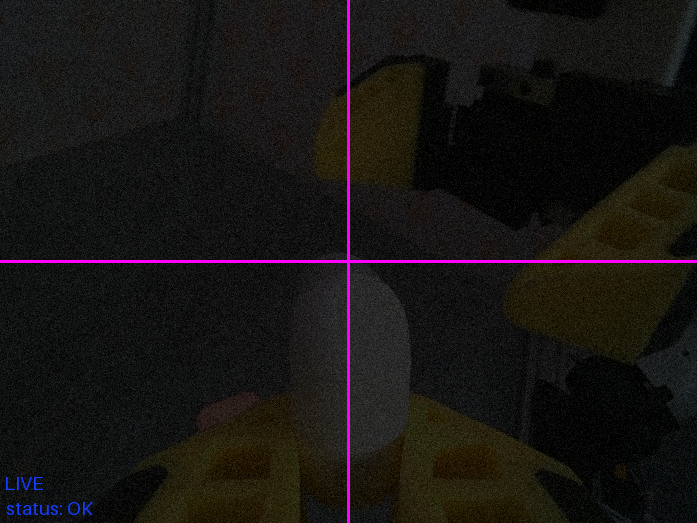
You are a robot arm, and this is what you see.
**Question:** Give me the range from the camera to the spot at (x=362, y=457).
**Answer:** 68 millimeters.

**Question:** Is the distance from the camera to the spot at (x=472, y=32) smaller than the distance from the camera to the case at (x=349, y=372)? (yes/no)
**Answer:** No

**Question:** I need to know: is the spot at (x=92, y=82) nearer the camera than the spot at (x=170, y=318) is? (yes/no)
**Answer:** No

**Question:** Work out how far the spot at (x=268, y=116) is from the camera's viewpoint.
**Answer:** Around 790 millimeters.

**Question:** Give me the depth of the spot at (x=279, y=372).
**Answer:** Estimated at 446 millimeters.

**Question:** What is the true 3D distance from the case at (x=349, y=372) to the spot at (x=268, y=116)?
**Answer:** Roughly 792 millimeters.

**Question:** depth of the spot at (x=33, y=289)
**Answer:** Somewhere near 424 millimeters.

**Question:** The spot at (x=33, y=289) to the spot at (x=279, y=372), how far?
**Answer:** 259 millimeters

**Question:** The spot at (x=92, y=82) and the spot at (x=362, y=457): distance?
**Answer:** That's roughly 737 millimeters.

